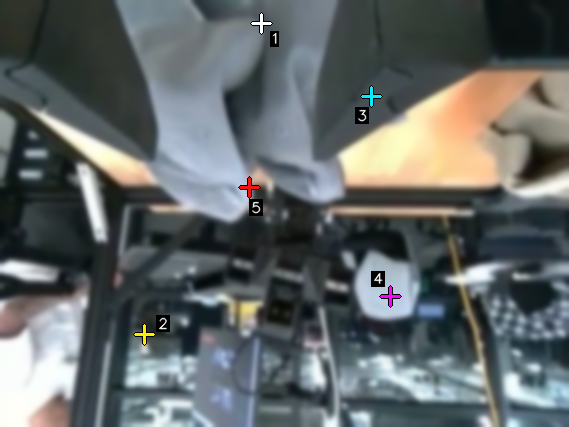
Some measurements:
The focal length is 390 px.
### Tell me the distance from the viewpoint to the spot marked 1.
0.208 metres

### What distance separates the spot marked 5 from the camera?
0.252 metres

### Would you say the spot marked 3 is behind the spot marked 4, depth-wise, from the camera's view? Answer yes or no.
no

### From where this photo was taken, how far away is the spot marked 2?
3.474 metres

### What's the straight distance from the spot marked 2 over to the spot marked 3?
3.818 metres

